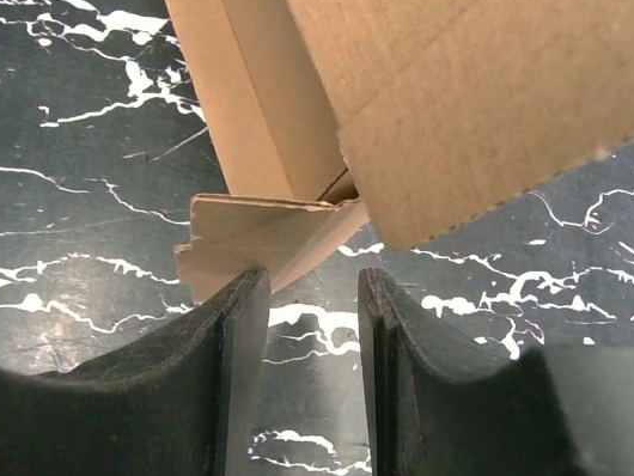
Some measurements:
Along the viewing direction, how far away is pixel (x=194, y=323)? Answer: 4.0 inches
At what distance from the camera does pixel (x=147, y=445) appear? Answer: 2.5 inches
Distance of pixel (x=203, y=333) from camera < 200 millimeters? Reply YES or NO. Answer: YES
